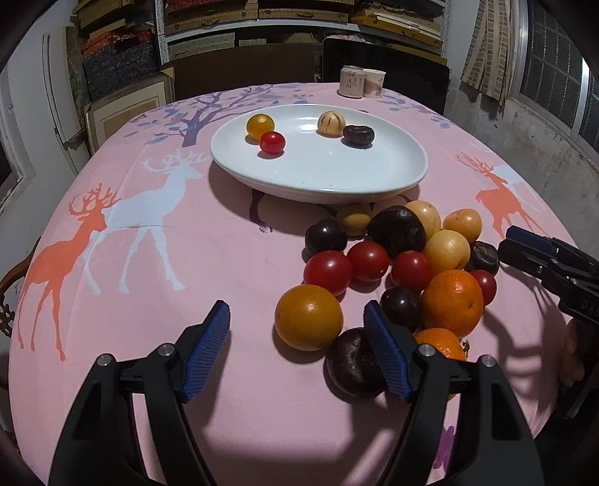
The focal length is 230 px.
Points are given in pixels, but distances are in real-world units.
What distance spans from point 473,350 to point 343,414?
4.24 inches

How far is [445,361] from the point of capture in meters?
0.062

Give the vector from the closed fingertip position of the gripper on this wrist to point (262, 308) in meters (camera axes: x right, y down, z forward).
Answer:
(-0.022, 0.006, 0.016)

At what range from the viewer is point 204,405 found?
10.1 centimetres

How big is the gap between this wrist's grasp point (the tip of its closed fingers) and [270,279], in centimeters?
3.8

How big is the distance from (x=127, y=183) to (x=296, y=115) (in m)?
0.271

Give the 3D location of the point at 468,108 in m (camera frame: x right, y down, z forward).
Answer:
(1.252, -0.998, 1.084)

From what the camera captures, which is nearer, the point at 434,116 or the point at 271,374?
the point at 271,374

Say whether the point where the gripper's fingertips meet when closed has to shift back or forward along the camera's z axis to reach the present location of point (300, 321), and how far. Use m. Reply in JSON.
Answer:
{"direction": "back", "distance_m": 0.020}

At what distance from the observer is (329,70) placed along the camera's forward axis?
1.034m

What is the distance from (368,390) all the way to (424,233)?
11.5cm

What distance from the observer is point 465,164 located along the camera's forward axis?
0.301m

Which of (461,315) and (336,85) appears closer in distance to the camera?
(461,315)

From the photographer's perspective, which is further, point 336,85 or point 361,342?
point 336,85

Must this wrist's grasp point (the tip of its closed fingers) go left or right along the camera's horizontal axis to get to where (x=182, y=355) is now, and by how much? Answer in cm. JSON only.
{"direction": "left", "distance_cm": 4.2}

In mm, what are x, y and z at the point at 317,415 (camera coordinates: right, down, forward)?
(12, 94, 102)

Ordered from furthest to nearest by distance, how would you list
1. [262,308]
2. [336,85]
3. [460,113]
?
1. [460,113]
2. [336,85]
3. [262,308]

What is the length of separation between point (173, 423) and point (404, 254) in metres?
0.155

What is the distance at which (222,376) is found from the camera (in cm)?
11.5

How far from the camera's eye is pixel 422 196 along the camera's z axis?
0.232 meters

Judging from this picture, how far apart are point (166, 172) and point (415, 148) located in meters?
0.319

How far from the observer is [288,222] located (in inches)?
7.85

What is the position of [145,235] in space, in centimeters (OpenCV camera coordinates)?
(-14.0, -1.0, 18.2)

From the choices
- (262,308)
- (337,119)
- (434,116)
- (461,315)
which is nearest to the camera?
(461,315)

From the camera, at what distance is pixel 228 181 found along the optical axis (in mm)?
238

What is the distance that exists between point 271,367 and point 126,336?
0.106m

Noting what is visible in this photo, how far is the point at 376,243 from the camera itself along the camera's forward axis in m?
0.156
